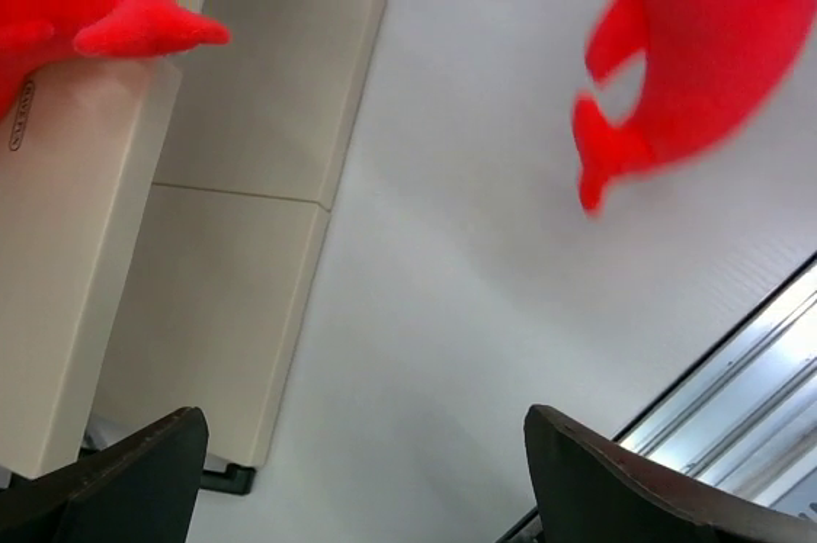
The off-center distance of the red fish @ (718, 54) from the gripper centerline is 15.2 centimeters to the right.
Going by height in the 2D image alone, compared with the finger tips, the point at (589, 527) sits lower.
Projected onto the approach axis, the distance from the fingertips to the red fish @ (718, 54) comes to 17.2 centimeters.
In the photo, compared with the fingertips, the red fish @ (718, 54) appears higher.
